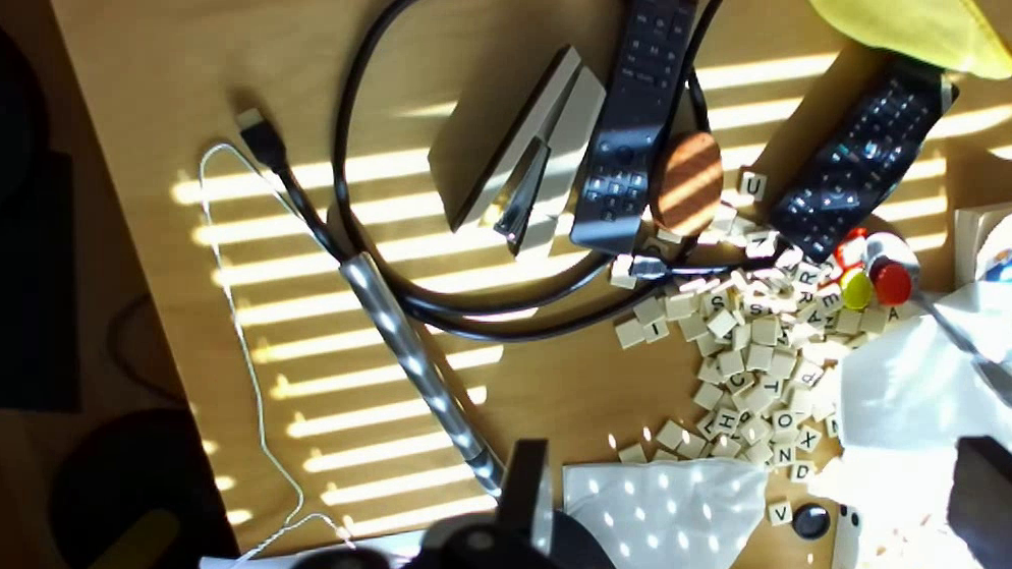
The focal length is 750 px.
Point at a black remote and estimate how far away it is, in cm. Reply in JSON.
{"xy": [633, 123], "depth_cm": 50.0}
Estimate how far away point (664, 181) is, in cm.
51.0
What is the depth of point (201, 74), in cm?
46.6
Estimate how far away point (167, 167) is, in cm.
47.5
